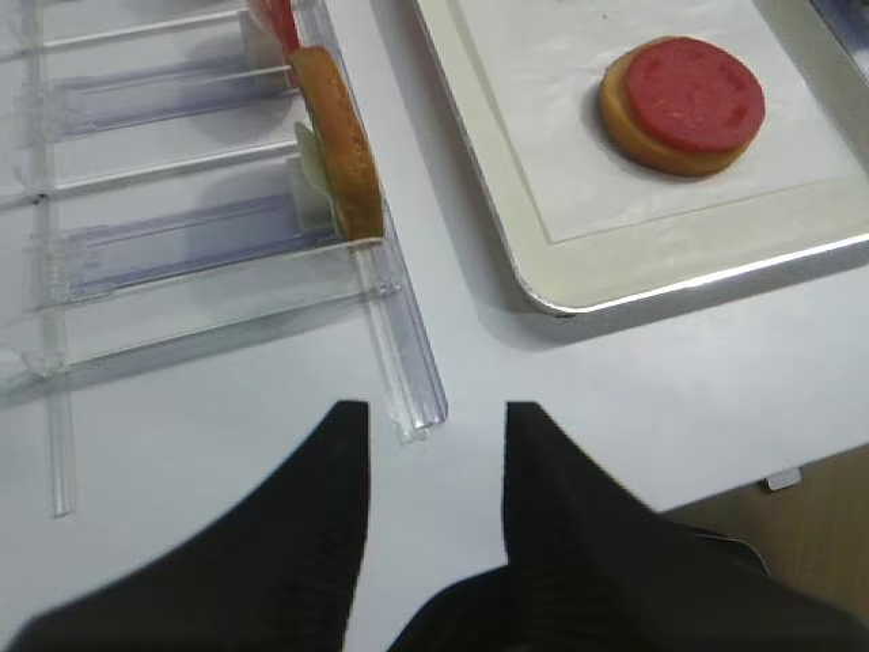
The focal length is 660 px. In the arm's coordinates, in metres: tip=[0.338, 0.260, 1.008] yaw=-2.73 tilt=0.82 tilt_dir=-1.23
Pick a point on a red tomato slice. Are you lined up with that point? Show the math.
Red tomato slice: at (695, 98)
Where the gripper would land if lowered vertically: (405, 545)
Gap right in the picture ≈ 0.167 m
Gap up in the picture ≈ 0.242 m
Picture right, in the arm's axes = (cos(yaw), sin(yaw)) = (cos(-2.73), sin(-2.73)) = (-0.916, -0.400)
Picture up, in the arm's axes = (-sin(yaw), cos(yaw)) = (0.400, -0.916)
Move = gap right × picture right + gap up × picture up = 0.167 × (-0.916, -0.400) + 0.242 × (0.400, -0.916) = (-0.056, -0.288) m
Goal = tip + move = (0.338, 0.260) + (-0.056, -0.288) = (0.282, -0.028) m
Distance to move = √((-0.056)² + (-0.288)²) = 0.293 m
Lined up (within 0.02 m)? 0.293 ≥ 0.02, so no
